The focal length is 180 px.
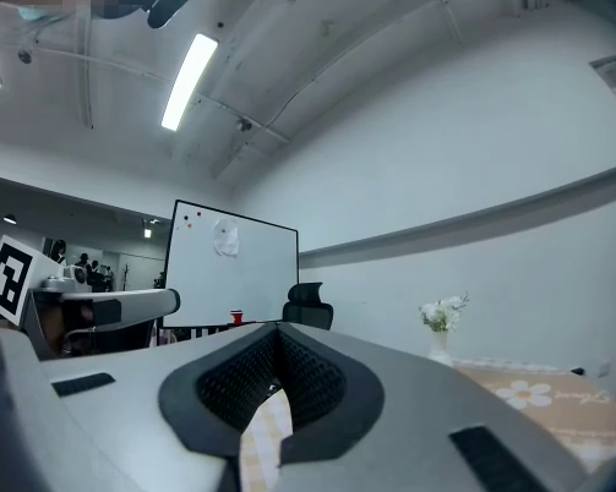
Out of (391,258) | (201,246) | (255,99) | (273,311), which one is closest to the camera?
(201,246)

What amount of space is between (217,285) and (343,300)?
1072mm

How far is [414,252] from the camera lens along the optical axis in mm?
1294

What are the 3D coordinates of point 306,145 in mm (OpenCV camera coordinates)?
(8, -1221, 2067)

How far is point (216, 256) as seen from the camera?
1.26 metres

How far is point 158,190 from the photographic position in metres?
2.35

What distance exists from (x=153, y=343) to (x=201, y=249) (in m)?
0.93

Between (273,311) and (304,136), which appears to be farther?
(304,136)

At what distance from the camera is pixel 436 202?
3.599 ft

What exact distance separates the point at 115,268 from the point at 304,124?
617.6 cm

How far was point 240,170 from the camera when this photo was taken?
2.93 meters

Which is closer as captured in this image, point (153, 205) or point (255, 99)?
point (255, 99)

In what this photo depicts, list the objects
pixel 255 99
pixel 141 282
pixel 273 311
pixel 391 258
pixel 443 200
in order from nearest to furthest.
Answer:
pixel 443 200
pixel 391 258
pixel 273 311
pixel 255 99
pixel 141 282

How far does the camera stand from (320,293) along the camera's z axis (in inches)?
71.95

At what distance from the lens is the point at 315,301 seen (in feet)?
4.15

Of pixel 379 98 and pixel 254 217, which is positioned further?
pixel 254 217

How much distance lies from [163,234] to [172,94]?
4.69 meters

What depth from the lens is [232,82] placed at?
1558mm

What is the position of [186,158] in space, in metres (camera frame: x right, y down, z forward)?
(-2.161, -1.593, 2.702)

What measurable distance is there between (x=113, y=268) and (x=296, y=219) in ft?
18.99

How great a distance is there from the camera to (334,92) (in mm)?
1647

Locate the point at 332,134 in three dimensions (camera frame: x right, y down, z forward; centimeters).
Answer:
(28.9, -119.4, 180.2)

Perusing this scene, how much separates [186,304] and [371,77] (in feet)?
8.60
